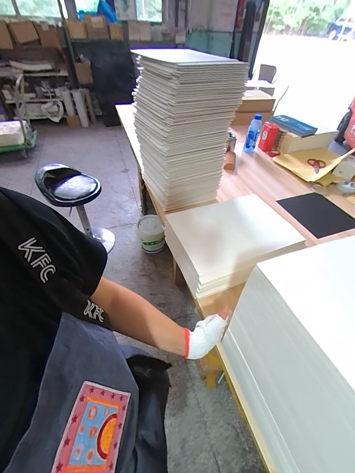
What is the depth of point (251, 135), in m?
1.23
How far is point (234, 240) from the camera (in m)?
0.65
